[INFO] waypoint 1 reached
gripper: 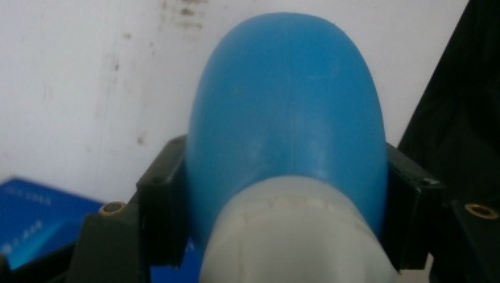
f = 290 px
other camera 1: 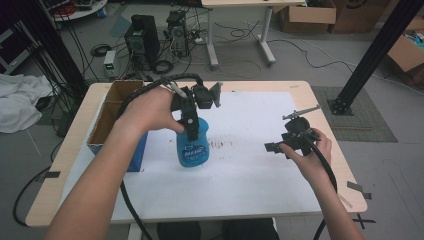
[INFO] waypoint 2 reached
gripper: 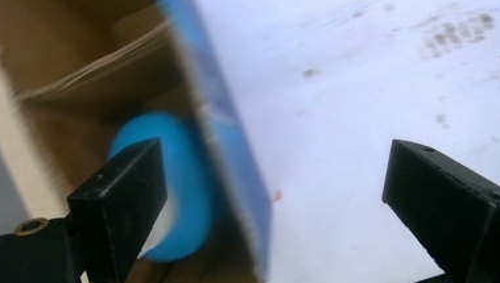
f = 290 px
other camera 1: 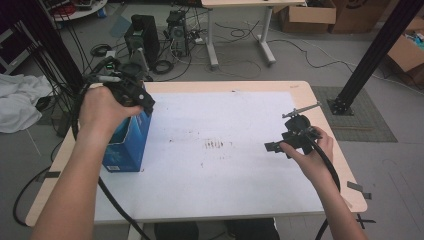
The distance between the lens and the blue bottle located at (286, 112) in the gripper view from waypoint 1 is 7.4 centimetres.
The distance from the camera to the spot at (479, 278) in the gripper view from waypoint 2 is 6.9 centimetres.
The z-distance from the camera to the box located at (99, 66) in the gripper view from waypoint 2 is 15.4 centimetres.
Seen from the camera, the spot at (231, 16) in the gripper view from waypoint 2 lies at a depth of 30.2 centimetres.
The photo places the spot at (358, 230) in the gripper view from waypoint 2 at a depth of 31.3 centimetres.
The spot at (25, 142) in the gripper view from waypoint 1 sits 29.8 centimetres from the camera.
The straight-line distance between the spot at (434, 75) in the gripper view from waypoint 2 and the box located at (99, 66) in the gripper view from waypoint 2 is 30.5 centimetres.
